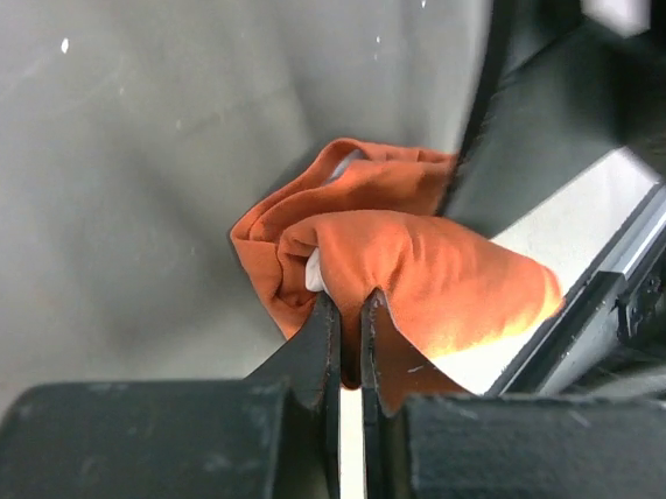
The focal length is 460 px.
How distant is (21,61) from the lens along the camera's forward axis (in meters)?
0.10

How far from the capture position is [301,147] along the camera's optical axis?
15.1 cm

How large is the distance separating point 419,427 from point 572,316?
0.34m

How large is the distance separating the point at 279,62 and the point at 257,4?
1.7 centimetres

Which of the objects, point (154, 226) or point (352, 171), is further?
point (352, 171)

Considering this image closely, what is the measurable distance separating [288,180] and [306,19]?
0.170 feet

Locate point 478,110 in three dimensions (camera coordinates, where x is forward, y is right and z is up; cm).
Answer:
(13.0, 4.2, 4.1)

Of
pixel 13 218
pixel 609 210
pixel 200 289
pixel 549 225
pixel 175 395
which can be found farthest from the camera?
pixel 609 210

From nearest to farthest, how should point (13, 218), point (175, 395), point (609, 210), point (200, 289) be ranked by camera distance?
1. point (175, 395)
2. point (13, 218)
3. point (200, 289)
4. point (609, 210)

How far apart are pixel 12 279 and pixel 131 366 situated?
0.04 meters

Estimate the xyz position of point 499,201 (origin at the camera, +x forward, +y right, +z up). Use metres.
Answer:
(0.152, 0.057, 0.016)

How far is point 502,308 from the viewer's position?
5.86 inches

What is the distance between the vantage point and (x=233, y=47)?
13.2 centimetres

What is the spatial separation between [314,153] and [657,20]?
3.96 inches

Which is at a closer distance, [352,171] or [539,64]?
[539,64]

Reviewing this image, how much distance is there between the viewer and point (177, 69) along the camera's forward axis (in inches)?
4.85

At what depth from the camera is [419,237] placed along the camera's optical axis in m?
0.14

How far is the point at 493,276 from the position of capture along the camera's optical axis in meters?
0.15

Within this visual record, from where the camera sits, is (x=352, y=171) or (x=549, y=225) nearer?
(x=352, y=171)

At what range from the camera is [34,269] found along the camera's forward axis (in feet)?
0.36

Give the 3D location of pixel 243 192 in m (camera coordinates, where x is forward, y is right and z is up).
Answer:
(0.140, -0.027, 0.017)

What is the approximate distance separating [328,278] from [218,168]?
1.81 inches

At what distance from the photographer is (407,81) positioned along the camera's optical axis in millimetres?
177
